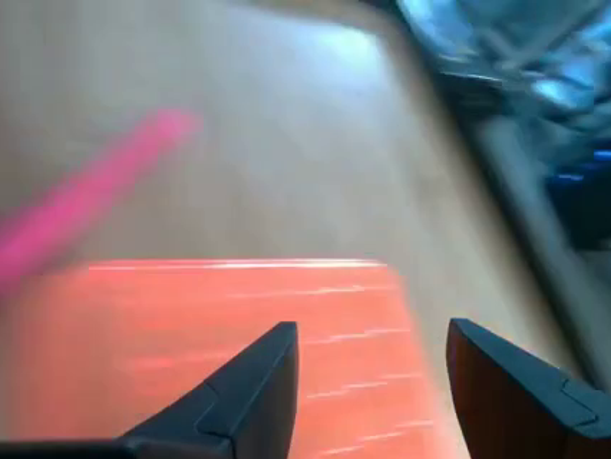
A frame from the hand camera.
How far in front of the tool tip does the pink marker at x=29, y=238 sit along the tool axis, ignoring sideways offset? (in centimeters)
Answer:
roughly 6.4 cm
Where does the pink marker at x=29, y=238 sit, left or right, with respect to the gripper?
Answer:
left
